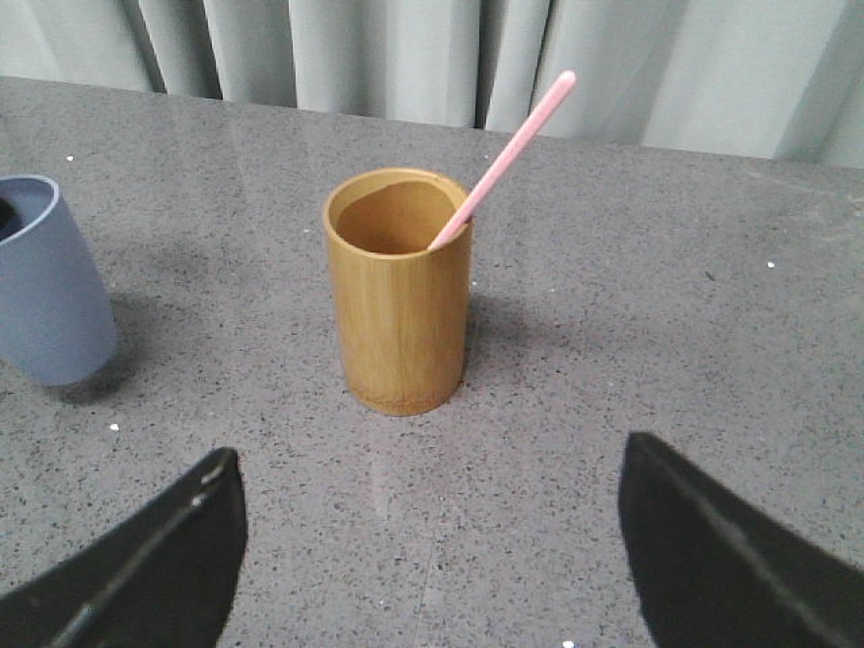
The bamboo cylinder is roughly 7.4 cm across.
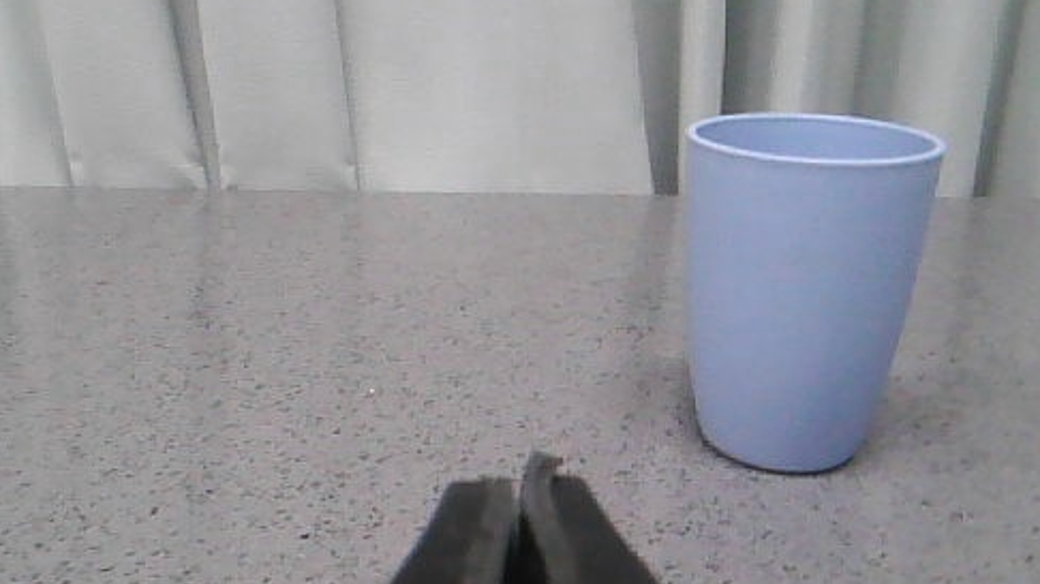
The blue cup is roughly 6.6 cm across.
